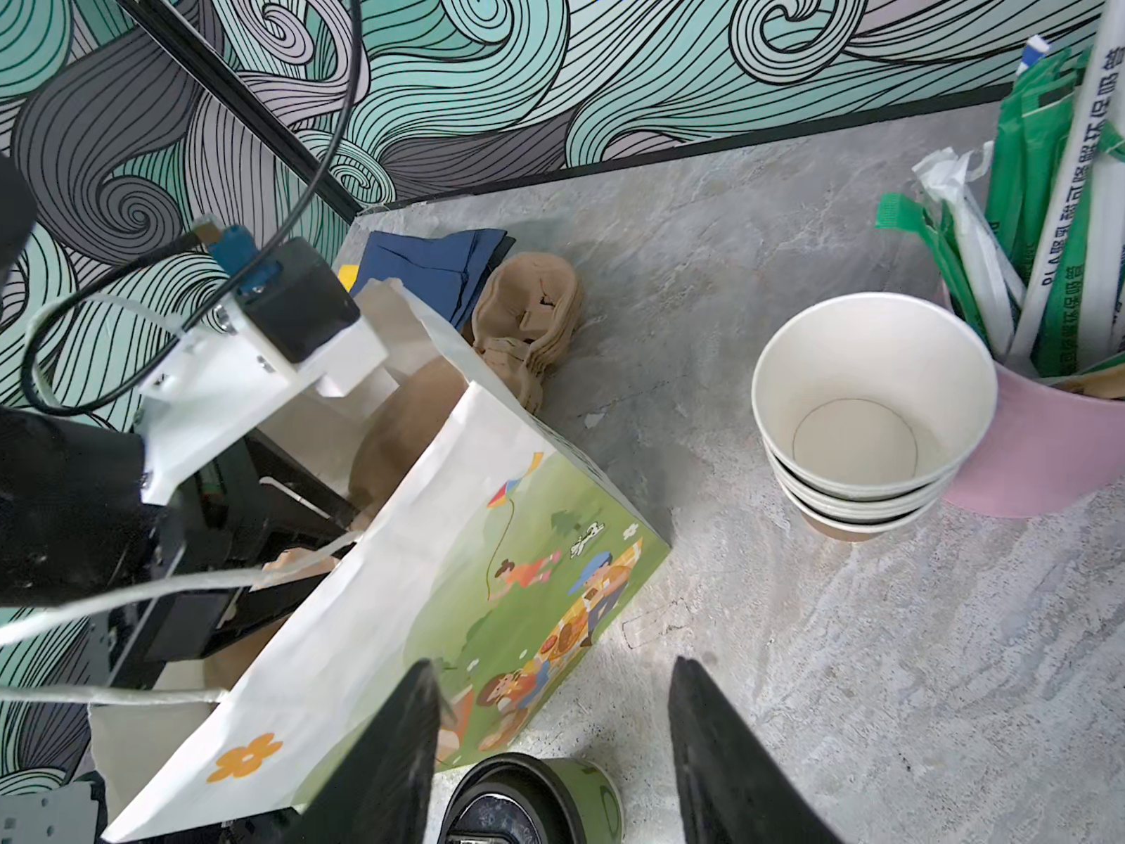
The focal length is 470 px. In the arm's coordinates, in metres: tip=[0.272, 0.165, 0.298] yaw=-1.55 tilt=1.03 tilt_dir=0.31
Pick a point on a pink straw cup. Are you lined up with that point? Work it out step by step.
Pink straw cup: pixel (1062, 454)
Where the gripper would land if lowered straight down: (728, 688)
Offset right in the image ≈ 0.175 m
Offset up in the image ≈ 0.087 m
Image right, in the arm's axes = (cos(yaw), sin(yaw)) = (cos(-1.55), sin(-1.55)) = (0.021, -1.000)
Image up, in the arm's axes = (-sin(yaw), cos(yaw)) = (1.000, 0.021)
Move = offset right · image right + offset up · image up = 0.175 · (0.021, -1.000) + 0.087 · (1.000, 0.021) = (0.091, -0.173) m
Target = tip + move = (0.272, 0.165) + (0.091, -0.173) = (0.363, -0.008) m
Length of the move = √(0.091² + (-0.173)²) = 0.195 m
Lined up (within 0.02 m)? 0.195 ≥ 0.02, so no
